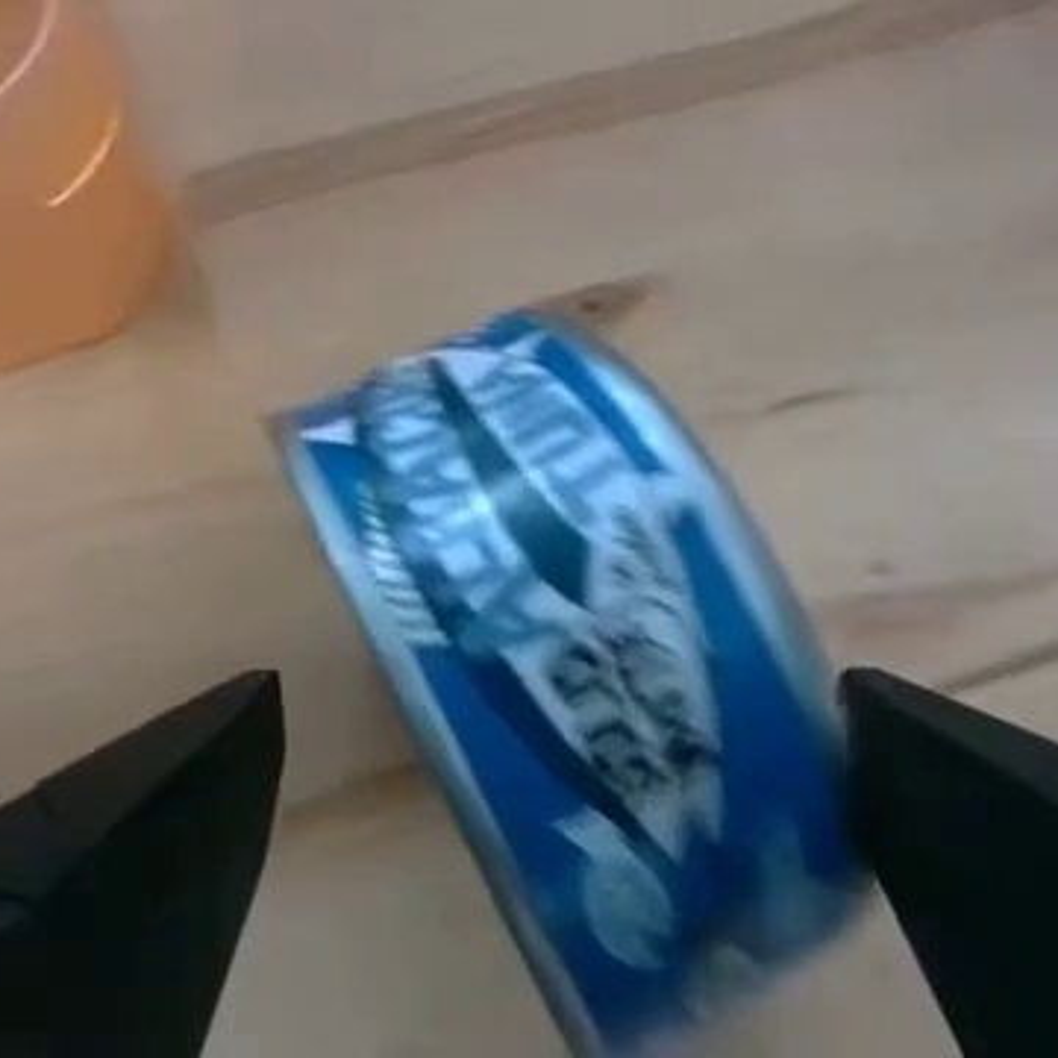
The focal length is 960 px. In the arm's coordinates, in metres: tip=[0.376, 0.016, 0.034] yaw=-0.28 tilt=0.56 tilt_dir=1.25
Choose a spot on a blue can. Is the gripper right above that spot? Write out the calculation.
Blue can: at (565, 677)
Going straight down, the gripper lands at: (566, 704)
Gap right in the image: about -0.003 m
Gap up in the image: about 0.000 m
Image right, in the arm's axes = (cos(yaw), sin(yaw)) = (cos(-0.28), sin(-0.28)) = (0.961, -0.276)
Image up, in the arm's axes = (-sin(yaw), cos(yaw)) = (0.276, 0.961)
Move = gap right * image right + gap up * image up = -0.003 * (0.961, -0.276) + 0.000 * (0.276, 0.961) = (-0.003, 0.001) m
New position = tip + move = (0.376, 0.016) + (-0.003, 0.001) = (0.373, 0.017) m
Distance to move = sqrt((-0.003)^2 + 0.001^2) = 0.003 m
Lined up (within 0.02 m)? 0.003 < 0.02, so yes
